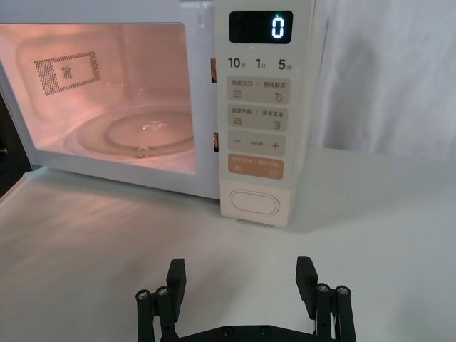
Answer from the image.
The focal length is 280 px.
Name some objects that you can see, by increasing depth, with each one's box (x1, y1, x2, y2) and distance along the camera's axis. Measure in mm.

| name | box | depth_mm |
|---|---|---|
| white microwave oven | [0, 0, 326, 226] | 271 |
| round glass turntable plate | [76, 106, 193, 158] | 474 |
| white curtain | [311, 0, 456, 162] | 518 |

